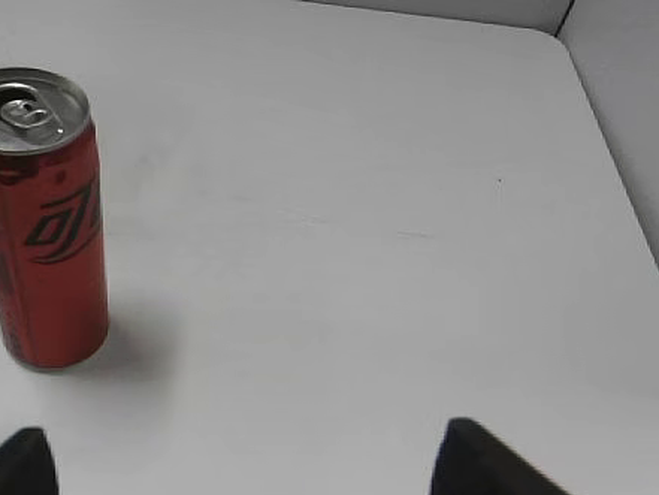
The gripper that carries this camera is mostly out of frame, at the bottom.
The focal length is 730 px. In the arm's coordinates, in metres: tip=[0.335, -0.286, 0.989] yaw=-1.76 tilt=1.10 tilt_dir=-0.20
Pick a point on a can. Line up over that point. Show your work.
Can: at (20, 120)
Where the gripper would land: below the picture
Gap right in the picture: about -0.082 m
Gap up in the picture: about 0.185 m
Picture right, in the arm's axes = (cos(yaw), sin(yaw)) = (cos(-1.76), sin(-1.76)) = (-0.188, -0.982)
Picture up, in the arm's axes = (-sin(yaw), cos(yaw)) = (0.982, -0.188)
Move = gap right * picture right + gap up * picture up = -0.082 * (-0.188, -0.982) + 0.185 * (0.982, -0.188) = (0.197, 0.046) m
Goal = tip + move = (0.335, -0.286) + (0.197, 0.046) = (0.532, -0.240) m
Length of the move = sqrt(0.197^2 + 0.046^2) = 0.202 m
Lined up before moving (within 0.02 m)? 0.202 >= 0.02, so no
